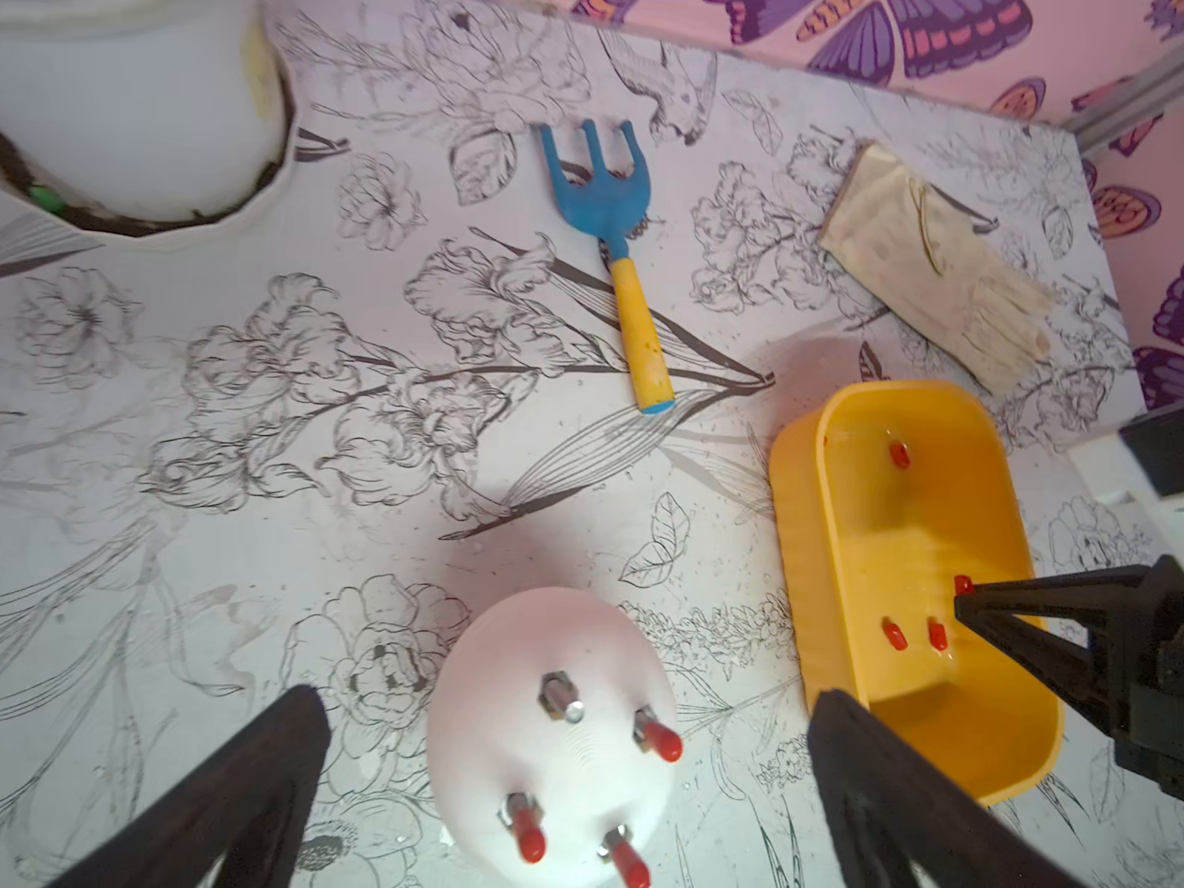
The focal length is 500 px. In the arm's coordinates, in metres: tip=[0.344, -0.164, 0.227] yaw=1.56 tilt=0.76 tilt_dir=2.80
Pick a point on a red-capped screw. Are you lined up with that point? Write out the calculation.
Red-capped screw: pixel (656, 735)
Going straight down, the gripper lands at: (479, 630)
Offset right in the picture ≈ 0.060 m
Offset up in the picture ≈ -0.031 m
Picture right, in the arm's axes = (cos(yaw), sin(yaw)) = (cos(1.56), sin(1.56)) = (0.011, 1.000)
Picture up, in the arm's axes = (-sin(yaw), cos(yaw)) = (-1.000, 0.011)
Move = offset right × picture right + offset up × picture up = 0.060 × (0.011, 1.000) + (-0.031) × (-1.000, 0.011) = (0.032, 0.060) m
Goal = tip + move = (0.344, -0.164) + (0.032, 0.060) = (0.376, -0.104) m
Length of the move = √(0.032² + 0.060²) = 0.068 m
Lined up (within 0.02 m)? 0.068 ≥ 0.02, so no
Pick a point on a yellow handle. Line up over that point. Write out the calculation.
Yellow handle: pixel (636, 322)
Going straight down, the gripper lands at: (479, 630)
Offset right in the picture ≈ 0.103 m
Offset up in the picture ≈ 0.178 m
Picture right, in the arm's axes = (cos(yaw), sin(yaw)) = (cos(1.56), sin(1.56)) = (0.011, 1.000)
Picture up, in the arm's axes = (-sin(yaw), cos(yaw)) = (-1.000, 0.011)
Move = offset right × picture right + offset up × picture up = 0.103 × (0.011, 1.000) + 0.178 × (-1.000, 0.011) = (-0.177, 0.105) m
Goal = tip + move = (0.344, -0.164) + (-0.177, 0.105) = (0.167, -0.059) m
Length of the move = √((-0.177)² + 0.105²) = 0.206 m
Lined up already (within 0.02 m)? 0.206 ≥ 0.02, so no
